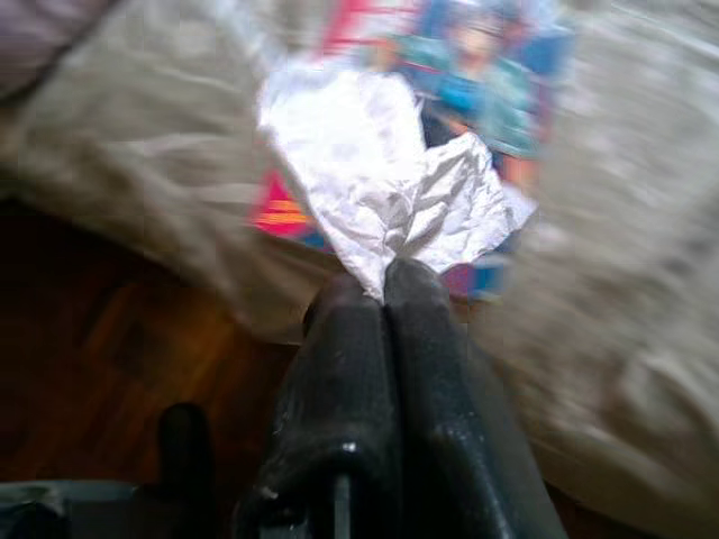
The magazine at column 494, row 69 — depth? 10.7in.
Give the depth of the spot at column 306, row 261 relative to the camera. Approximately 10.6in.
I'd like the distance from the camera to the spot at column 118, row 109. Roughly 11.3in.
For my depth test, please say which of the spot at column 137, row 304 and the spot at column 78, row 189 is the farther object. The spot at column 137, row 304 is deeper.
